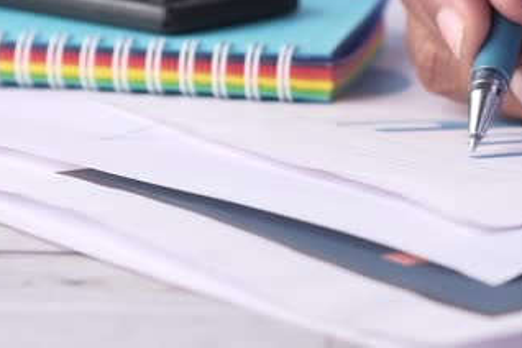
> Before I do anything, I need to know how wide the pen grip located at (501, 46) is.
0.4 in
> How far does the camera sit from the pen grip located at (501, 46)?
21.0 in
